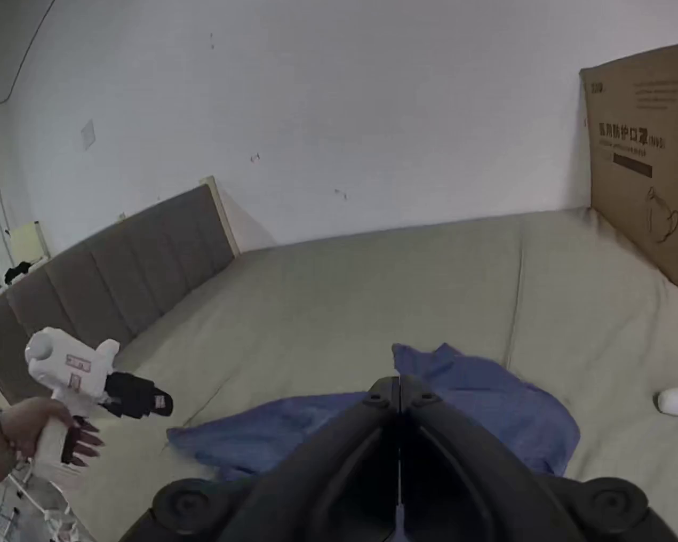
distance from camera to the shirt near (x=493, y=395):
0.338 metres
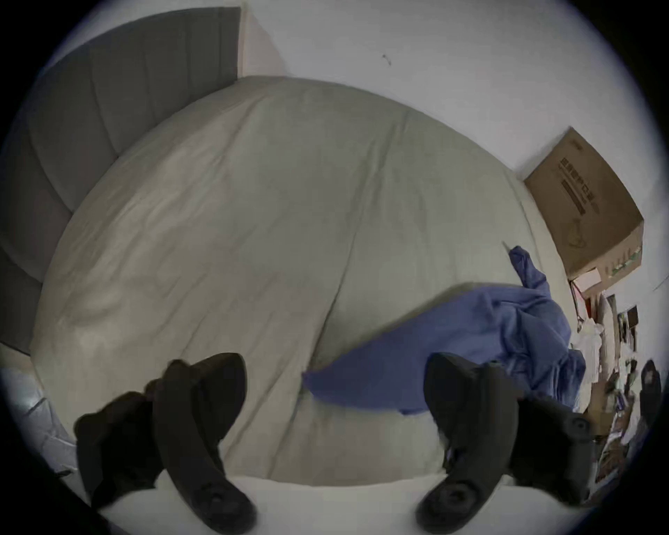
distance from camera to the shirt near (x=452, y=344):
0.187 metres
